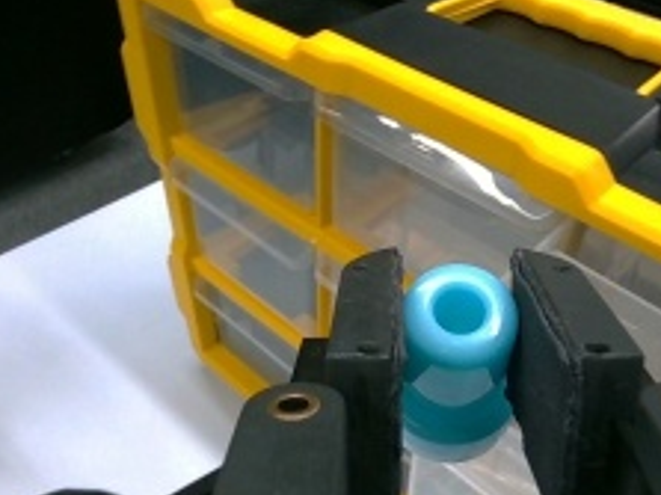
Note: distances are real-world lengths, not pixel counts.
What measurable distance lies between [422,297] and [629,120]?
160 mm

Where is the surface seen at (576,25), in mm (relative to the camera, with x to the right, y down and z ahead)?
(120, -108, 304)

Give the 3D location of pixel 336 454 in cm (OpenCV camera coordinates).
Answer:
(0.1, 2.0, 6.3)

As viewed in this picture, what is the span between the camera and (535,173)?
205 mm

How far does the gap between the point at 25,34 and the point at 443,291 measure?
1.558 m

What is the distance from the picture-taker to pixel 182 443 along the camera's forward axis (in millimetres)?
480

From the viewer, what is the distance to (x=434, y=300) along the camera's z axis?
0.312 ft

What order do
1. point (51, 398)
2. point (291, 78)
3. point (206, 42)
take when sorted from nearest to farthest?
1. point (291, 78)
2. point (206, 42)
3. point (51, 398)

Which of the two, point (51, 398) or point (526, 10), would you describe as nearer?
point (526, 10)

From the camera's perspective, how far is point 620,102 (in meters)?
0.226

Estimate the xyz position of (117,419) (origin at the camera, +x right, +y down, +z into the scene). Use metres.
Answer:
(-0.157, 0.129, 0.496)

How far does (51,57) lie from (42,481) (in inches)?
49.68

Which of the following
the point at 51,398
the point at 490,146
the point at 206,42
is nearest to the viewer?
the point at 490,146

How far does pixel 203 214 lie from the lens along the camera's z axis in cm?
41.8

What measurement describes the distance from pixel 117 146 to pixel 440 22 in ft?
5.488

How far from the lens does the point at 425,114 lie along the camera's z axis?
0.233 m

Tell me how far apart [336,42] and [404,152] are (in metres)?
0.053

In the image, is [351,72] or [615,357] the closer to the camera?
[615,357]

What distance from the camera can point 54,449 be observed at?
47.9cm

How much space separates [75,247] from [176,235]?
0.792 feet

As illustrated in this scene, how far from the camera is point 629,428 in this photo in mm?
70

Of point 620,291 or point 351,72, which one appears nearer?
point 620,291

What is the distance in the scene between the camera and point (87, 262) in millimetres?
626
